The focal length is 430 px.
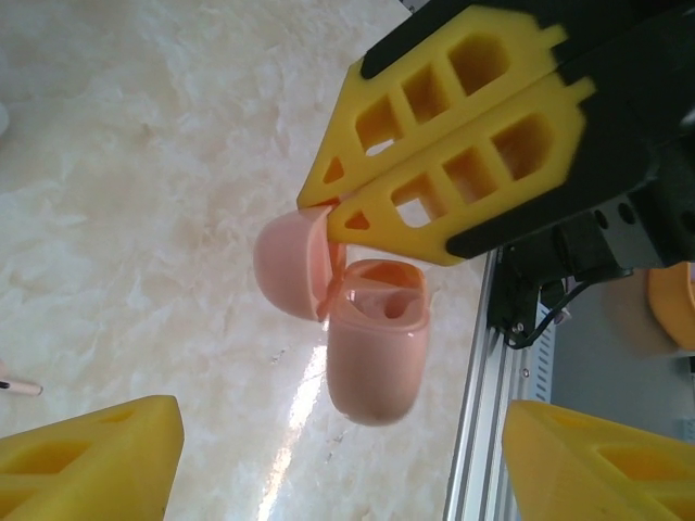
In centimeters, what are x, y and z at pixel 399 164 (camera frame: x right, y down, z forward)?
(1.3, -2.2, 9.3)

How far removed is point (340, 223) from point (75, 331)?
0.227 metres

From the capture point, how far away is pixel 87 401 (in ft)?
0.812

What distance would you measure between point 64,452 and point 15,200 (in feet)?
0.820

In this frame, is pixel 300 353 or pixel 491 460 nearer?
pixel 300 353

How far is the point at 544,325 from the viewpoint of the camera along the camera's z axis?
49.9 cm

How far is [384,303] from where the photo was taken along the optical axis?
0.099 meters

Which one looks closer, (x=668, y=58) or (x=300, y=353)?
(x=668, y=58)

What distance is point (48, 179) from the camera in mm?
269

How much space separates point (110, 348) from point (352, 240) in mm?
224

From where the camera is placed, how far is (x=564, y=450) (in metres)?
0.069

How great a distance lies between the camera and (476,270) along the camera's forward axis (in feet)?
1.571

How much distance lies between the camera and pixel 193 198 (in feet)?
1.048

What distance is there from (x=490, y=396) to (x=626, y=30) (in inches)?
16.24

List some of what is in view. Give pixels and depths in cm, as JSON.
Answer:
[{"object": "case", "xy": [375, 352], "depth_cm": 8.0}, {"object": "aluminium frame rail", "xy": [478, 424], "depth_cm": 41.2}]

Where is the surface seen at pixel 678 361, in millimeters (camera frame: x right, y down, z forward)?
(566, 164, 707)

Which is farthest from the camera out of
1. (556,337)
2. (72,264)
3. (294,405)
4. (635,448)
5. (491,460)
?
(556,337)

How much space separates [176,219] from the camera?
0.307 meters
